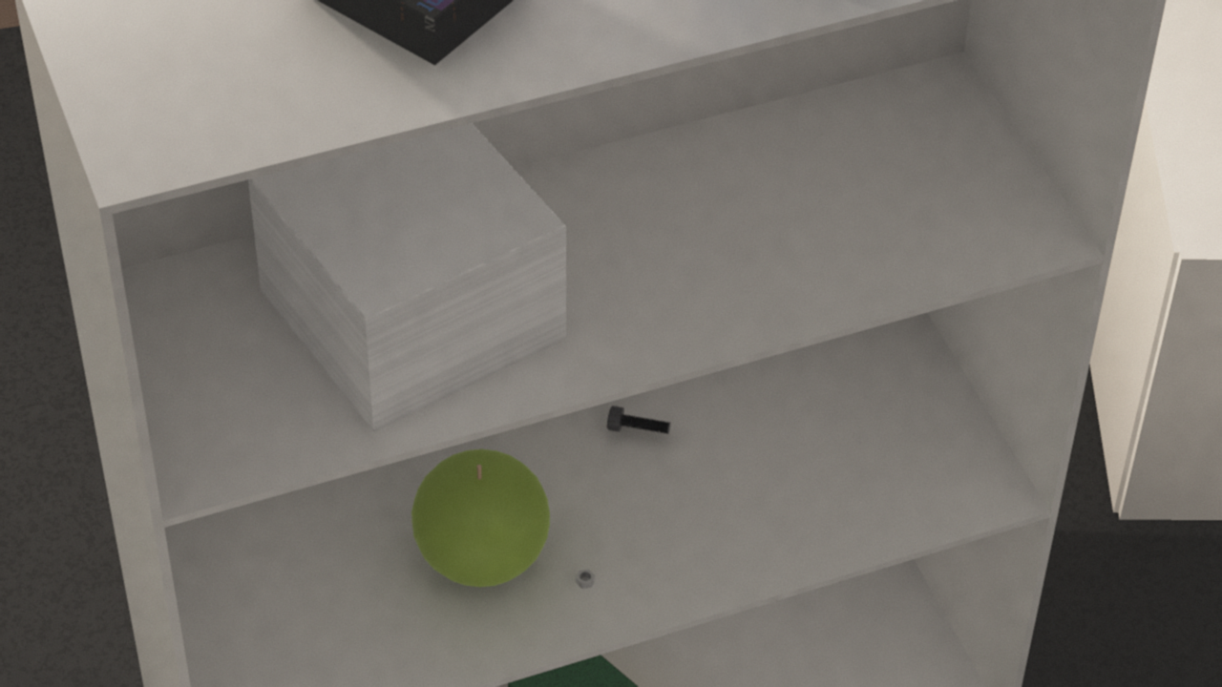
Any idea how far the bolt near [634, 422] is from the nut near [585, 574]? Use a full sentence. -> A string stretched from the bolt near [634, 422] to the nut near [585, 574] would measure 0.11 m.
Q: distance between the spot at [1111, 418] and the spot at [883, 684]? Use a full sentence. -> From the spot at [1111, 418] to the spot at [883, 684] it is 0.26 m.
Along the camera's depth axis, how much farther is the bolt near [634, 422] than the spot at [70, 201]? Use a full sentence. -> Compared with the spot at [70, 201], the bolt near [634, 422] is farther from the lens by 0.36 m.
